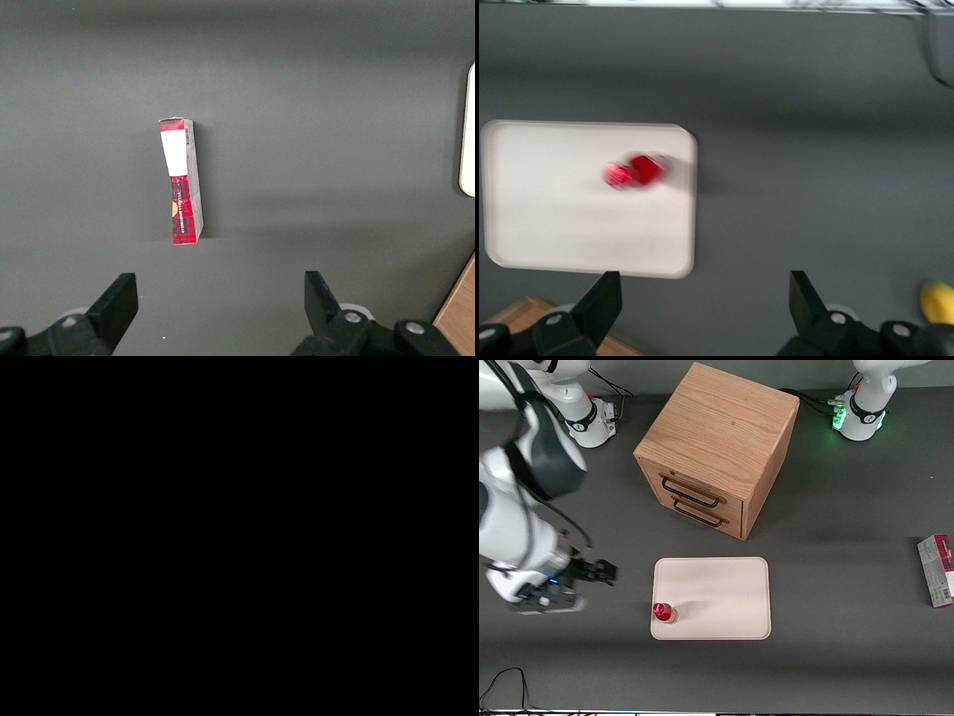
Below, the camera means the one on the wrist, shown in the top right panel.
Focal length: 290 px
Query: How much should the end effector move right or left, up or down, and forward or back to get to the bottle at (637,173) (inches)? A rough figure will do. Number only. Count right and down and forward as positive.
Result: -5, -1, +11
